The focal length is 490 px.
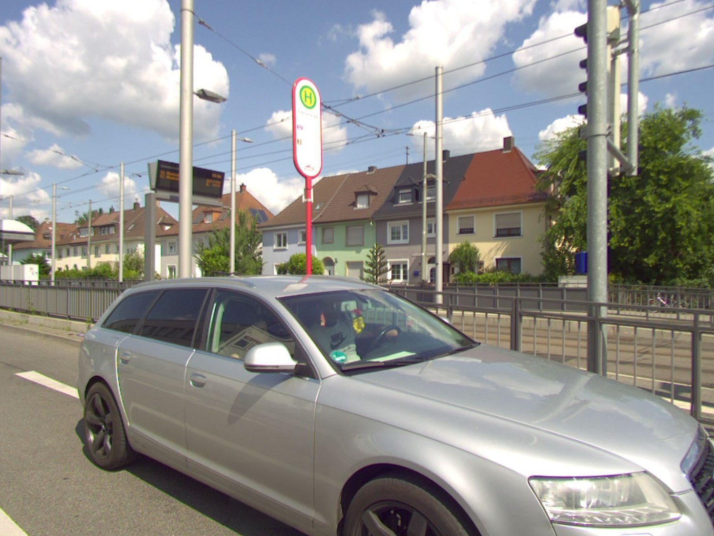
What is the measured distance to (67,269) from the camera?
71.7 meters

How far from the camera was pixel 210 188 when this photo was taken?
1080 cm

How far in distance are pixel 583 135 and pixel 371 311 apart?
2.46 m

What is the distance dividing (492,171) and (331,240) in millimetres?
13884

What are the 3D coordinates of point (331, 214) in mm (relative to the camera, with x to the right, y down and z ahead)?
(-2239, -4408, 41636)

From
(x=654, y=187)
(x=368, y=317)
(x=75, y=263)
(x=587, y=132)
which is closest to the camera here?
(x=368, y=317)

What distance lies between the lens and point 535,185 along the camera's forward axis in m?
32.5

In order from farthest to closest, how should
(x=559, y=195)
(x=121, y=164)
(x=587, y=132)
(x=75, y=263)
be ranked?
1. (x=75, y=263)
2. (x=121, y=164)
3. (x=559, y=195)
4. (x=587, y=132)

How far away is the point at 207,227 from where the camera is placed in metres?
52.0

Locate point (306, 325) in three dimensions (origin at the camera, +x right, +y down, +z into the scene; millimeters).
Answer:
(-451, 491, 4276)

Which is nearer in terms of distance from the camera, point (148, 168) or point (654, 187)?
point (148, 168)

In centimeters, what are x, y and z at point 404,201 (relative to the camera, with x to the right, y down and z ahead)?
(368, -503, 3831)

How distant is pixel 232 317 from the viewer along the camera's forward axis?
513 cm

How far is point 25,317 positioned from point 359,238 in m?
28.0

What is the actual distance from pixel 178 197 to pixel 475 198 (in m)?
27.0

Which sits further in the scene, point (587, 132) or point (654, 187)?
point (654, 187)

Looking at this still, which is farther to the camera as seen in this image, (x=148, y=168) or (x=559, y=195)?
(x=559, y=195)

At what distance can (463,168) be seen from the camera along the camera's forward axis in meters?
37.8

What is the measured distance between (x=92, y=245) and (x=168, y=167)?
64.7 m

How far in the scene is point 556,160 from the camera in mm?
26407

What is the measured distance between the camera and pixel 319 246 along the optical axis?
41.8m

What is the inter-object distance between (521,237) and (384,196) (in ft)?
40.9

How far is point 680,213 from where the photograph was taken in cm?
2236
